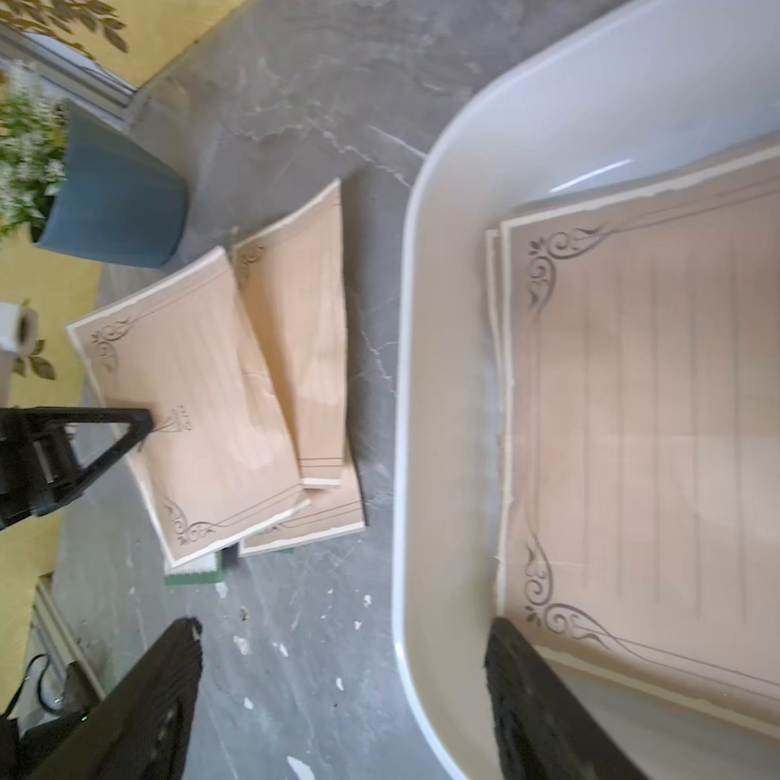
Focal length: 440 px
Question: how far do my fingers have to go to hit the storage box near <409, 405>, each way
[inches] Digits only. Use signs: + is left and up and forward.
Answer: -1.2, +0.1, +3.9

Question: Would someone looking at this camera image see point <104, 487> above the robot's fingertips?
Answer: yes

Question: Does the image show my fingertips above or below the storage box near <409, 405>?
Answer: below

